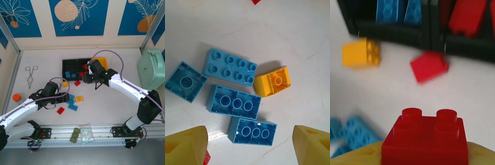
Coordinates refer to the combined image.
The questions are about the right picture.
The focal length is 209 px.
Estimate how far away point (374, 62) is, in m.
0.280
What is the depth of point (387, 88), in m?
0.286
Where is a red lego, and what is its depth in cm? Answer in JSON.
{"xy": [424, 147], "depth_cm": 7.0}
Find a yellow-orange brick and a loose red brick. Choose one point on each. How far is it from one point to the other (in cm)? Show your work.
Yellow-orange brick: at (360, 53), depth ≈ 27.0 cm
Loose red brick: at (429, 66), depth ≈ 25.5 cm
Gap in the image plane ≈ 9.0 cm
Depth gap = 27.0 - 25.5 = 1.5 cm
Distance = sqrt(gap in the image plane^2 + depth gap^2) = sqrt(9.0^2 + 1.5^2) = 9.1 cm
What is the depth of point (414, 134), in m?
0.076
